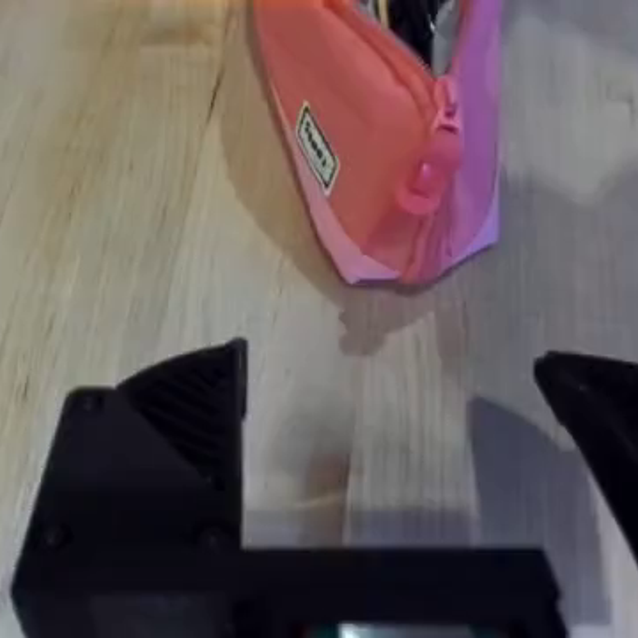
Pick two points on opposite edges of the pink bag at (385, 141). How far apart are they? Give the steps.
Physical span ≈ 9.2 cm
Edge pixels: (289, 141), (497, 141)
Apparent span = 497 − 289 = 208 px
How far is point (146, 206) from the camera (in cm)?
31.9
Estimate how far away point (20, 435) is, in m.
0.280
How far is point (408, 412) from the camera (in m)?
0.275
